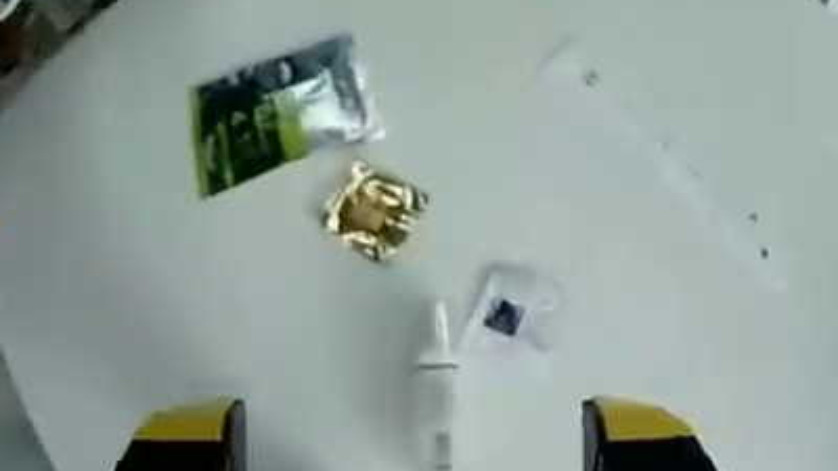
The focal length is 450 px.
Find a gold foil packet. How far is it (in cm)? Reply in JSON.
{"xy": [373, 210], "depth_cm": 32.1}
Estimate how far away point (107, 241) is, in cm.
31.7
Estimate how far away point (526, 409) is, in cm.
27.1
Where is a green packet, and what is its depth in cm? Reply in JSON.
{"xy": [277, 109], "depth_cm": 35.6}
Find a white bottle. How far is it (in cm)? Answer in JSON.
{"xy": [434, 367], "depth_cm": 28.3}
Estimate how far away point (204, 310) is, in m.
0.297
